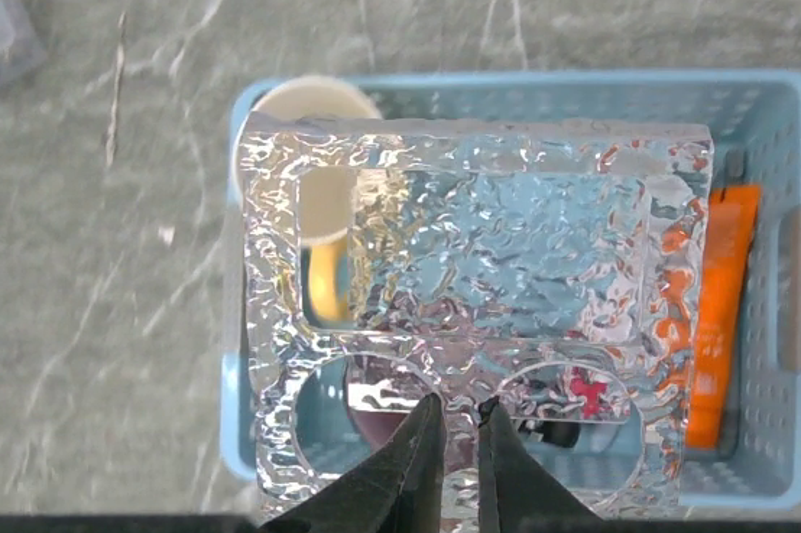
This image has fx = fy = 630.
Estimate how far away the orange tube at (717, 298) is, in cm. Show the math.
Physical span ≈ 14.9 cm
Opposite edges: (694, 446), (736, 187)
Span in pixels = sqrt((736 - 694)^2 + (446 - 187)^2) = 262 px
Distance = focal length * physical span / span in pixels = 630 * 14.9 / 262 = 35.8 cm
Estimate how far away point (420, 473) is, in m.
0.099
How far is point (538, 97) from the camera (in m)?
0.328
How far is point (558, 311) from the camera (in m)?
0.144
